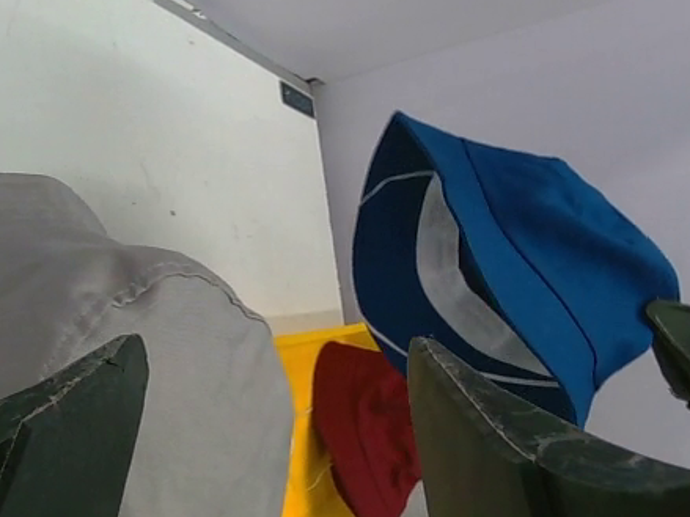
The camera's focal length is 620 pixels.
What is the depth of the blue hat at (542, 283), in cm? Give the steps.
Actual size ≈ 20.3 cm
Endpoints: (356, 226), (643, 315)
Size in the image = √((643 − 356)² + (315 − 226)²) = 300 px
Depth = focal length × actual size ÷ size in the image = 620 × 20.3 ÷ 300 = 42.0 cm
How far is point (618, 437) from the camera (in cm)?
83.0
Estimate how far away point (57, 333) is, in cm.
18.8
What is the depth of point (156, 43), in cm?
62.1
